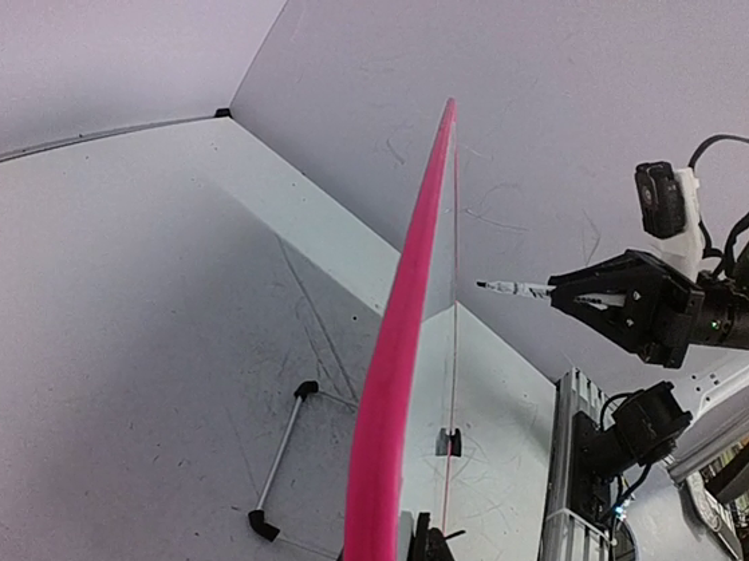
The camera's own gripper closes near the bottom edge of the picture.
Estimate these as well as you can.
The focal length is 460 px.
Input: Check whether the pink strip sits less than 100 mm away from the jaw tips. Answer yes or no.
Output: Yes.
